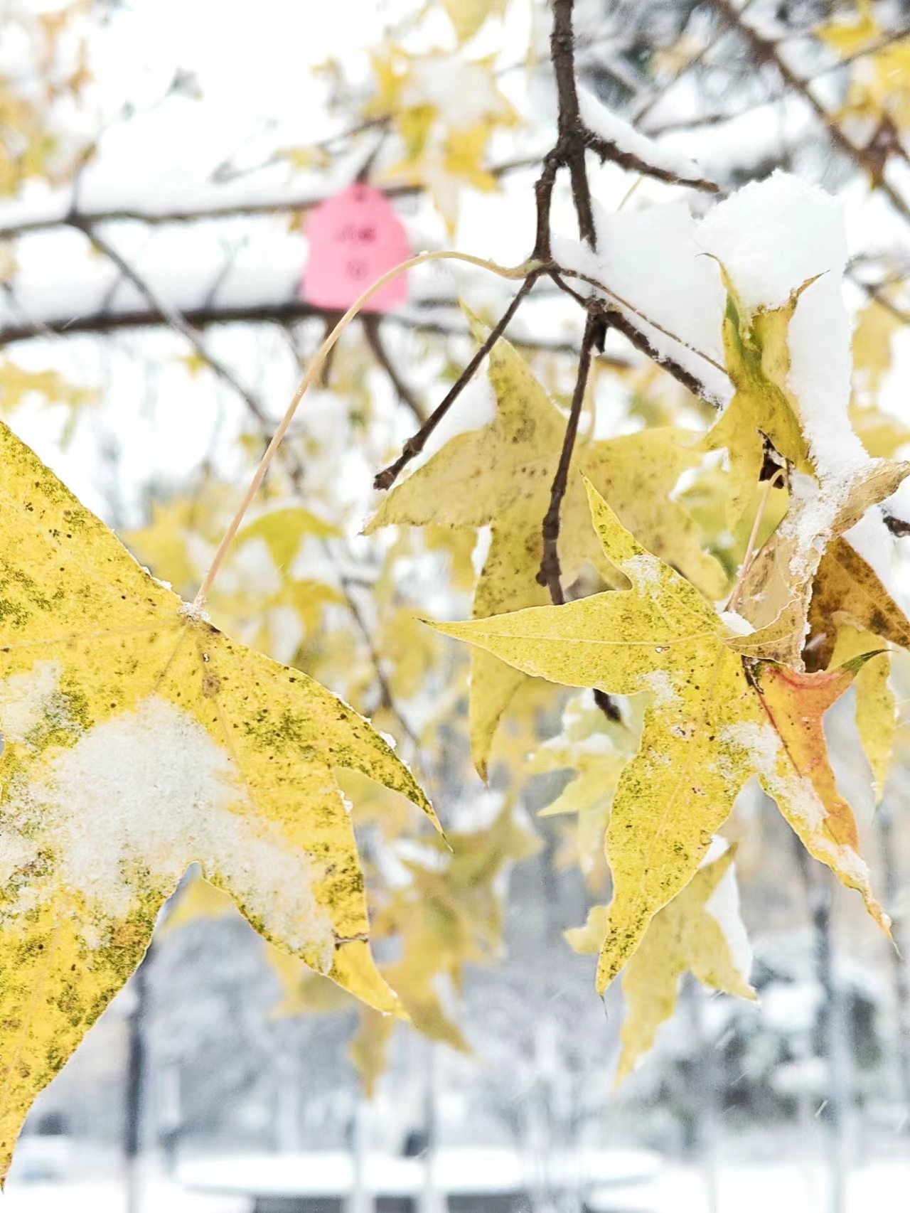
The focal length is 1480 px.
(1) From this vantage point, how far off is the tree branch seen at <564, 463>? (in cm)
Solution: about 36.9 cm
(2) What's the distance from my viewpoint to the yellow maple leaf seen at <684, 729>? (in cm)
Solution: about 31.8 cm
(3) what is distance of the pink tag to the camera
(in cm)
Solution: about 88.1 cm
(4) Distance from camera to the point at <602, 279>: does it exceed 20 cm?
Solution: yep
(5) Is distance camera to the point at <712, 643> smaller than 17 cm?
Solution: nope
